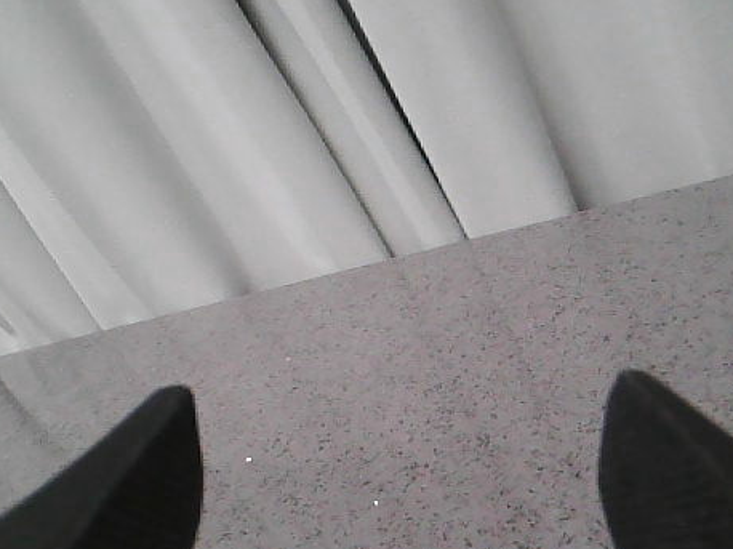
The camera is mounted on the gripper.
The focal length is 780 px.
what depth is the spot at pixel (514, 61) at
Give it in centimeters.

around 56.5 centimeters

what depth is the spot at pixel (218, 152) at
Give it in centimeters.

around 70.7 centimeters

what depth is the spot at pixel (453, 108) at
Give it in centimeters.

around 57.9 centimeters

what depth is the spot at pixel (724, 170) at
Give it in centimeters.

around 54.2 centimeters

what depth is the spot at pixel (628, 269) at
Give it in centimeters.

around 50.5 centimeters

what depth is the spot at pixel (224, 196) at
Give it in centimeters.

around 73.7 centimeters

